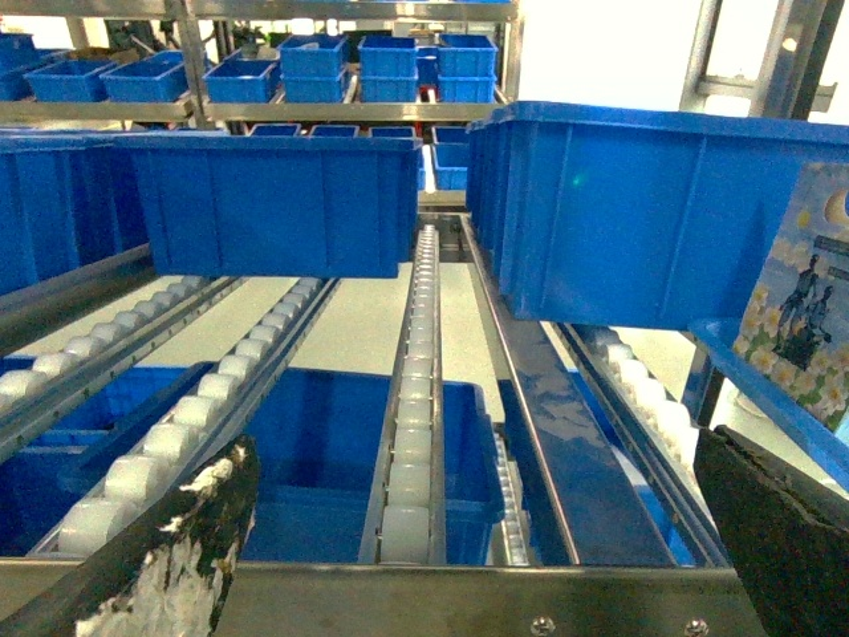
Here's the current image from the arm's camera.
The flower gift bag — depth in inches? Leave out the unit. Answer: 13.2
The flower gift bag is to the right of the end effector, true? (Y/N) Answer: Y
